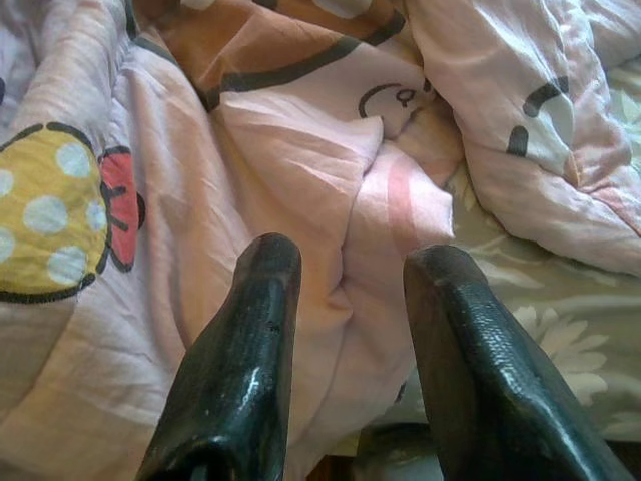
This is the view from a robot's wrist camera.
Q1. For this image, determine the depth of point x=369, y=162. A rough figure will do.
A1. 21 centimetres

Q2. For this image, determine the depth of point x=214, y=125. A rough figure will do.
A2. 23 centimetres

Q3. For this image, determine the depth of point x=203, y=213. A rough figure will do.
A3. 22 centimetres

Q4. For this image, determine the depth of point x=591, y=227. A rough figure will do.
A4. 23 centimetres

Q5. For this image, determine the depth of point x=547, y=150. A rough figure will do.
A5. 23 centimetres

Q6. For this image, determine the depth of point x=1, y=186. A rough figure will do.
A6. 16 centimetres

